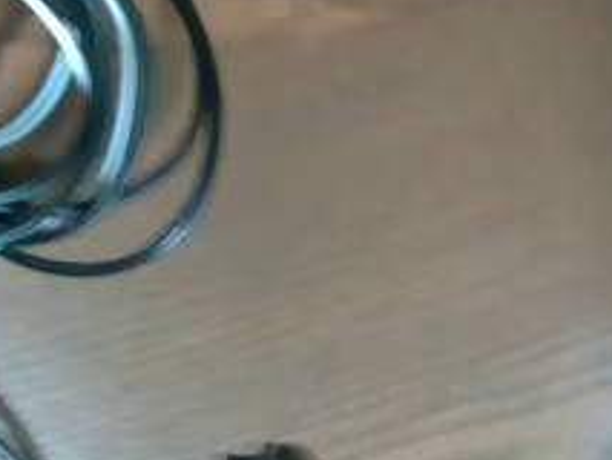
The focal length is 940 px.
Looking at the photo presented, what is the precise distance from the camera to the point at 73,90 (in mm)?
289

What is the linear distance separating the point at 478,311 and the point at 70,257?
0.557ft

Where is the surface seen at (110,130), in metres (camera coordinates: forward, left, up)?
(0.292, 0.062, 0.032)

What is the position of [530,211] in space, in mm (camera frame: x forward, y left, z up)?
(397, -86, 8)

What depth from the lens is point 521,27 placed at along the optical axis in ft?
1.265

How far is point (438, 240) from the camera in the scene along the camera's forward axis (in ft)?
1.226

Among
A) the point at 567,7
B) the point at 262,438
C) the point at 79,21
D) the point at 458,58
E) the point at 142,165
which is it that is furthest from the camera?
the point at 567,7

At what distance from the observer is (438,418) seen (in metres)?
0.382

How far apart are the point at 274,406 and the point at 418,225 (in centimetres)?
8.7

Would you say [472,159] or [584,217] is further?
[584,217]

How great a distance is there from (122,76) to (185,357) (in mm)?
98

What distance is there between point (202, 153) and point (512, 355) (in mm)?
160

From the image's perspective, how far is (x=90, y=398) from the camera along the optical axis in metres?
0.303

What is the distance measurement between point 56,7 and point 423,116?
0.150 metres

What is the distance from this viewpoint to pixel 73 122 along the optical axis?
29.0 centimetres

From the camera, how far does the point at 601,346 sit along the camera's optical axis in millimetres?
426

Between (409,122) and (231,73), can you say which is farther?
(409,122)

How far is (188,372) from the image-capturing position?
32.2cm

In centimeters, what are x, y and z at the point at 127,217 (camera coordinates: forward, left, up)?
(30.4, 5.9, 0.4)

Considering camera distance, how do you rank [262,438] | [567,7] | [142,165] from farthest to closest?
[567,7], [262,438], [142,165]

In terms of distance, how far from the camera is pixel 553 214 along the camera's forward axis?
0.404 m

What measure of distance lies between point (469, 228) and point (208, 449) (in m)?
0.133
